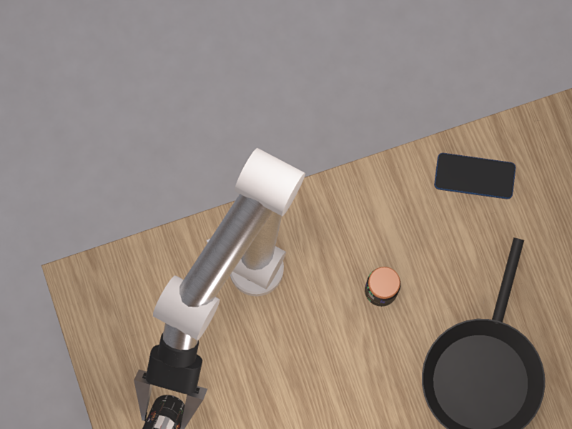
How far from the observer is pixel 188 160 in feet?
12.422

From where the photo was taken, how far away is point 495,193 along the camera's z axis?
9.632 ft

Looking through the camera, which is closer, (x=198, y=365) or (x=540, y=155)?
(x=198, y=365)

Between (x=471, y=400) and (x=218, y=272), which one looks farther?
(x=471, y=400)

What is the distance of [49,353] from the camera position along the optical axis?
367.5 centimetres

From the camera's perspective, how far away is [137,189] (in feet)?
12.364

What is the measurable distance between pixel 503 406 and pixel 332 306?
387 mm

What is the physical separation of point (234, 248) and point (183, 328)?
0.190 meters

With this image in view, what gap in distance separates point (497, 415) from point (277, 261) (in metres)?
0.533

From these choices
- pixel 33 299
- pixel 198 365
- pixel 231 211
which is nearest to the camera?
pixel 231 211

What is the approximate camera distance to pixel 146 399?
268.2 cm

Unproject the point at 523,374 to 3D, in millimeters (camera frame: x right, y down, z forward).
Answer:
(466, 314, 2860)

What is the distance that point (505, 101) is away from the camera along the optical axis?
3.824 metres

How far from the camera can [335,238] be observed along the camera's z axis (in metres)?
2.923

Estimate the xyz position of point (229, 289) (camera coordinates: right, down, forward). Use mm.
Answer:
(-112, 150, 2899)

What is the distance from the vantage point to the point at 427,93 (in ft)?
12.562

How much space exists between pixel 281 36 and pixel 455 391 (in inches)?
52.96

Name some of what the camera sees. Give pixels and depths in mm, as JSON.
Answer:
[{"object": "phone", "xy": [475, 176], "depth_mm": 2943}, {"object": "jar", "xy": [382, 286], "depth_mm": 2803}]
